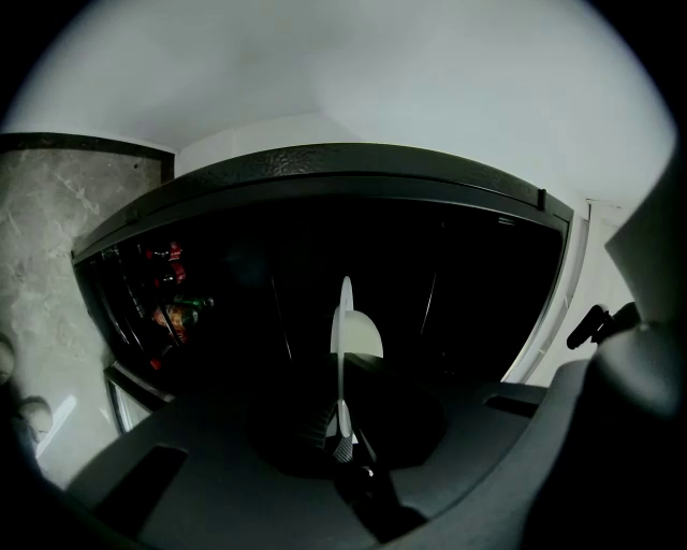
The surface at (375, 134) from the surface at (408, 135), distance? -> 110 mm
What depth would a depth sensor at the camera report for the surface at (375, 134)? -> 402 mm
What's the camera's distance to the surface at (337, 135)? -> 401 mm
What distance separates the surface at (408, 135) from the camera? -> 402 mm
